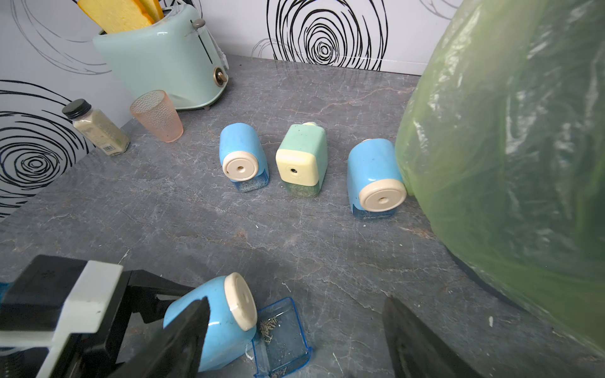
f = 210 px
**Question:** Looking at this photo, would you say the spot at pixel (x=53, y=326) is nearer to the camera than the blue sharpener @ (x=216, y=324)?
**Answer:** Yes

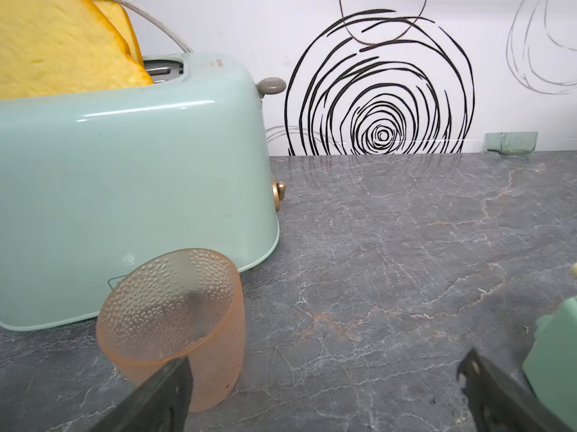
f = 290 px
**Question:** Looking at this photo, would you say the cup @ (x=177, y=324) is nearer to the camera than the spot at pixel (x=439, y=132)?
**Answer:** Yes

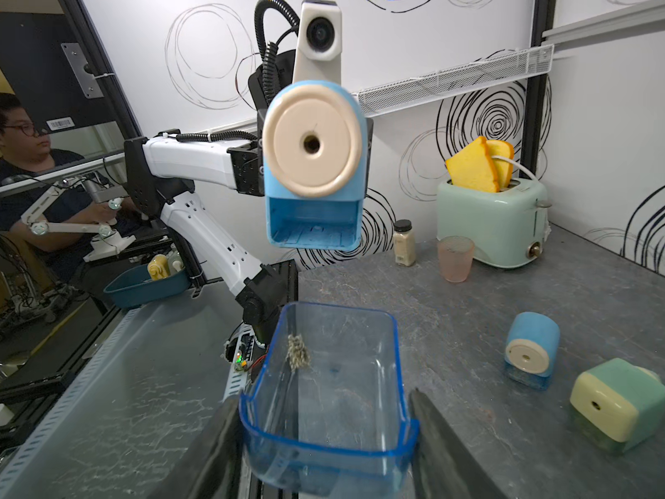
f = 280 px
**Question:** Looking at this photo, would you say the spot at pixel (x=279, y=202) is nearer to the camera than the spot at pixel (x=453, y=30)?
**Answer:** Yes

